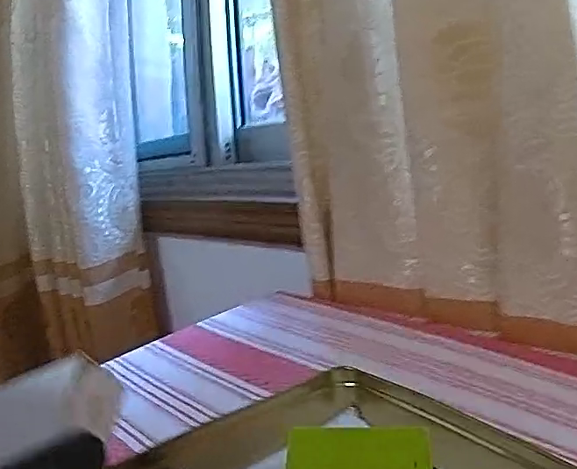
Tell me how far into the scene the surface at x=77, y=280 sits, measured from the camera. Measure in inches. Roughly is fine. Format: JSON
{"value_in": 36}
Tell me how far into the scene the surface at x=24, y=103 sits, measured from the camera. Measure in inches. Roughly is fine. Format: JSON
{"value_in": 39}
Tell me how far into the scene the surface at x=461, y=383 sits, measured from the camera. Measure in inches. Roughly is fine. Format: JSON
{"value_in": 16}
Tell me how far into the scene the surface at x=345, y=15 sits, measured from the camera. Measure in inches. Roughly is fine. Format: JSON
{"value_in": 20}
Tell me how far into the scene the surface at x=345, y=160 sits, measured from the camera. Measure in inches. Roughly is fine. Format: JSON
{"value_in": 22}
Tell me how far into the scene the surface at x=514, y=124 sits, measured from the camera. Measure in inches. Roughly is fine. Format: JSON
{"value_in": 16}
